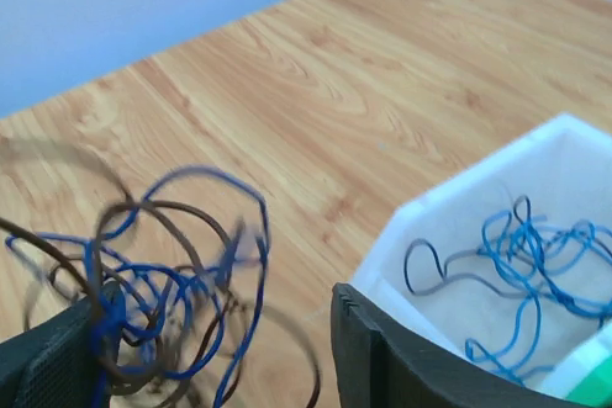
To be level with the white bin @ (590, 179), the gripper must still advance 6.1 inches.
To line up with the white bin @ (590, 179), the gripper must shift right.
